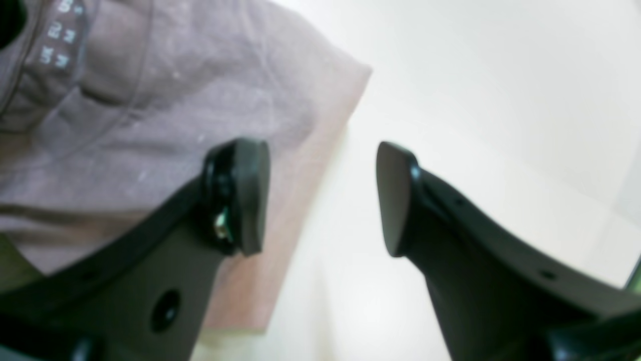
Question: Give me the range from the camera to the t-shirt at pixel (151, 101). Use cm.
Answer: 15.6

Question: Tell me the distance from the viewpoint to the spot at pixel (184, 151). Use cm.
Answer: 16.2

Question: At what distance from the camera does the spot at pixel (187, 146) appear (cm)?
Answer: 16.2

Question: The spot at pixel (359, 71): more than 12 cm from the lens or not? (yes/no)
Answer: Yes.

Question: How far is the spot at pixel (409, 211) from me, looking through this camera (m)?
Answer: 0.083

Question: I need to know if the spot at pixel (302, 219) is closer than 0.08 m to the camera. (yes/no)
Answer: No.

